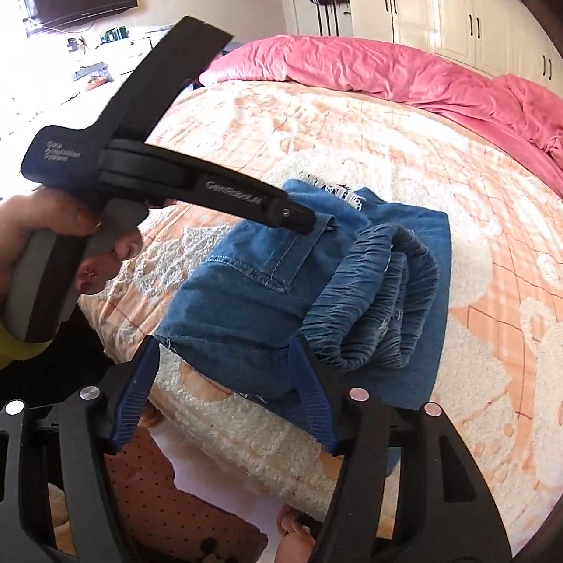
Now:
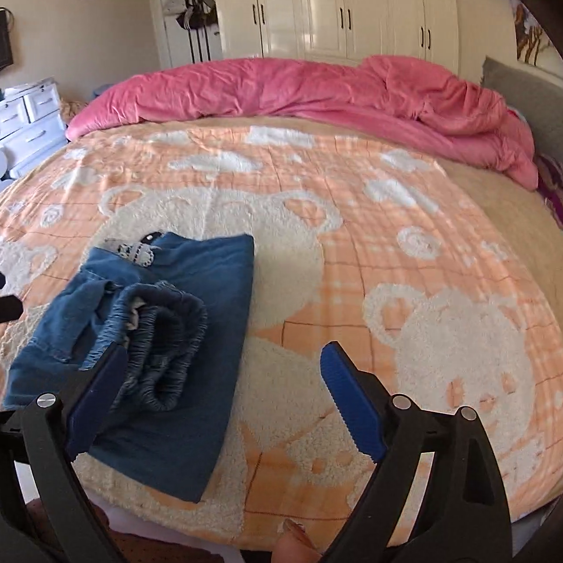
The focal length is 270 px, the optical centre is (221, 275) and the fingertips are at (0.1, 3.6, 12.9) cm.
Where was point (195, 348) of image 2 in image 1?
[430, 306]
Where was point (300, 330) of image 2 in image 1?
[479, 318]
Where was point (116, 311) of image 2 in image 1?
[372, 246]
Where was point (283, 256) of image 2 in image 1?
[462, 245]
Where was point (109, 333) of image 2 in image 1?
[364, 268]
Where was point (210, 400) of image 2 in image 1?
[422, 365]
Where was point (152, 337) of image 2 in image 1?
[400, 285]
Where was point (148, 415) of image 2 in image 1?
[364, 371]
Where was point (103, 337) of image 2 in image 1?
[353, 271]
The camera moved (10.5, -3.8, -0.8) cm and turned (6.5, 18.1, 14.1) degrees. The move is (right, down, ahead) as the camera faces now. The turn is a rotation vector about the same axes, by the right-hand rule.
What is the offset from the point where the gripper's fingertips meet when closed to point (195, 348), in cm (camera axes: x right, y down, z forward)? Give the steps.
In image 1: (430, 306)
Lens distortion: too large to triangulate
Estimated depth: about 18.7 cm
Right of the camera: about -1.9 cm
Down from the camera: about 5.2 cm
Offset = (right, down, depth) - fingertips = (-1.9, 5.2, 18.7) - (0.1, 3.6, 12.9) = (-2.0, 1.6, 5.8) cm
If I closed now, would that point be between the fingertips? no
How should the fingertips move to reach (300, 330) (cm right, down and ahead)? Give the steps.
In image 1: (479, 318)
Lens distortion: too large to triangulate
Estimated depth: about 21.7 cm
Right of the camera: about 6.6 cm
Down from the camera: about 4.6 cm
Offset = (right, down, depth) - fingertips = (6.6, 4.6, 21.7) - (0.1, 3.6, 12.9) = (6.5, 1.0, 8.8) cm
If I closed now, would that point be between the fingertips? no
